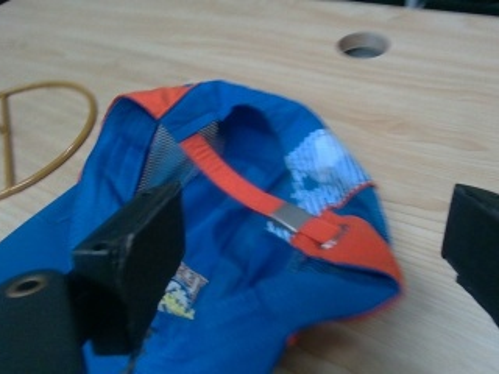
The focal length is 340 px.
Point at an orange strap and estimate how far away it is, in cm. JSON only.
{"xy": [337, 237], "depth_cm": 17.5}
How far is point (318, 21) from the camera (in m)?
0.373
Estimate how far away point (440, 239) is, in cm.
19.6
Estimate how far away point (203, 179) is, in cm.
22.5
